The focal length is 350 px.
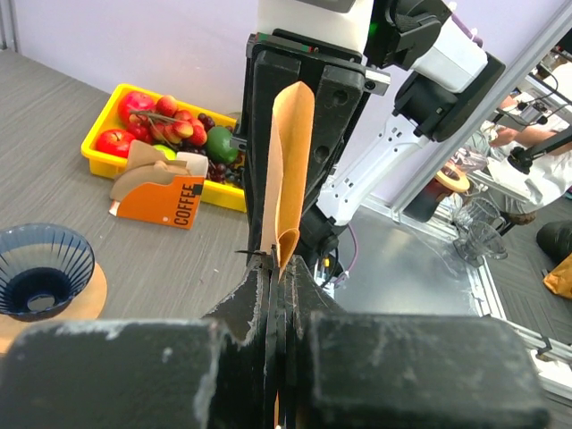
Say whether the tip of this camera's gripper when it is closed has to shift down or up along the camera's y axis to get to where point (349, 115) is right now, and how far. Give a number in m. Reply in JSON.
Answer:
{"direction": "up", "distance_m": 0.071}

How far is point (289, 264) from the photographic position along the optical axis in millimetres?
124

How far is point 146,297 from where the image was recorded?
53.0cm

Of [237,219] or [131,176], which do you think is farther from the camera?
[237,219]

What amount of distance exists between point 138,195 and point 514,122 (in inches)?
40.68

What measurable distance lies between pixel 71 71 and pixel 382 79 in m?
0.887

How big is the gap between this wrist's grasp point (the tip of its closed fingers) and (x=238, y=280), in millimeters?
483

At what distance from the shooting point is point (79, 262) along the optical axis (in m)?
0.346

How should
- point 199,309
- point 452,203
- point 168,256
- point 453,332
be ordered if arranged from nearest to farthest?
point 453,332 → point 199,309 → point 168,256 → point 452,203

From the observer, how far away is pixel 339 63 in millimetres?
178

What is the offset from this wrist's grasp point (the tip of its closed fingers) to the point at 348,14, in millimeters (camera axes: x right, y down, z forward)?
(34, -118, 24)

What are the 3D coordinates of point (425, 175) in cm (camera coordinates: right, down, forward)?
(34.4, -10.1, 86.5)

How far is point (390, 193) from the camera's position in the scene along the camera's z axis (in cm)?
93.8

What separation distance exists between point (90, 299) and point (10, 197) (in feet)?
1.062

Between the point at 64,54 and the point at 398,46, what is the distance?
2.732ft

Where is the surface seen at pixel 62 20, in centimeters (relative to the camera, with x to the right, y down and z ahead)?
(-48.3, -42.2, 74.6)

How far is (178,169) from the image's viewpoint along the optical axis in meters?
0.572

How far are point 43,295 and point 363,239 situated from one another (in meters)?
0.635

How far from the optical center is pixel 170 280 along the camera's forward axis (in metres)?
0.564

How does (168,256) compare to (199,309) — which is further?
(168,256)

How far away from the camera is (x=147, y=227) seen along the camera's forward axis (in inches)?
24.08

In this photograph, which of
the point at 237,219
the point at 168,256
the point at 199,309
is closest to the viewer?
the point at 199,309

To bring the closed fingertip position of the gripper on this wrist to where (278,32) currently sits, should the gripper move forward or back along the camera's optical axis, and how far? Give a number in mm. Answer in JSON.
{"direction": "forward", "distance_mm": 34}

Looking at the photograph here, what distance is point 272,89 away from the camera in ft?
0.590

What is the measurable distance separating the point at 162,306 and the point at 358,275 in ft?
1.314

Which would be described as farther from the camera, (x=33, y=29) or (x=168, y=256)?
(x=33, y=29)

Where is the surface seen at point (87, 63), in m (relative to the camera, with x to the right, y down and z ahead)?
(-0.462, -0.355, 0.803)
